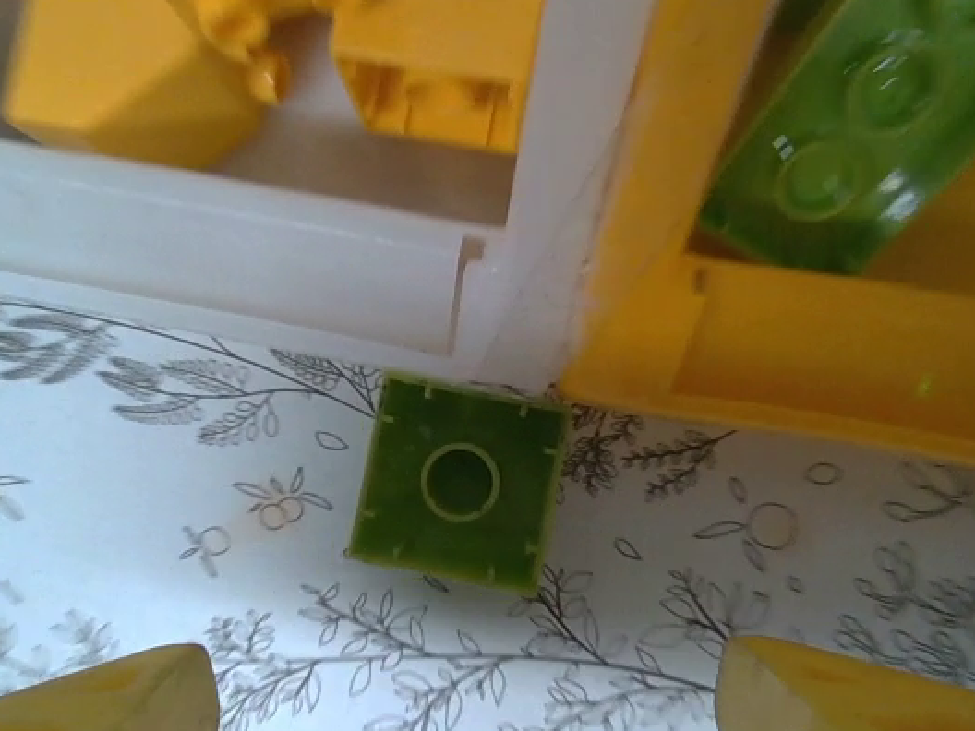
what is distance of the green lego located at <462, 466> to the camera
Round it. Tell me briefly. Looks like 5 inches.
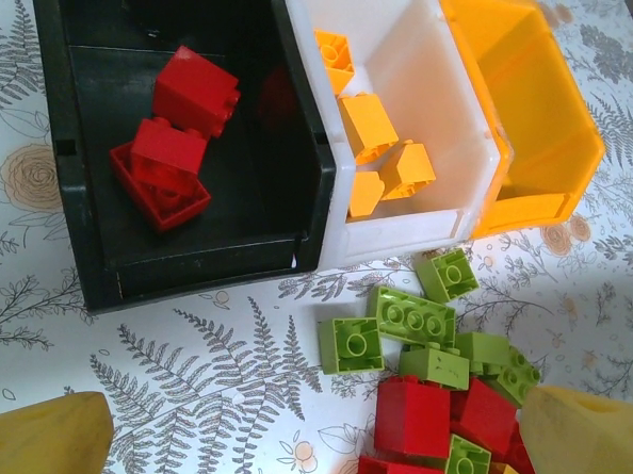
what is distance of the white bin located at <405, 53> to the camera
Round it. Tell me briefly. Looks like 12 inches.
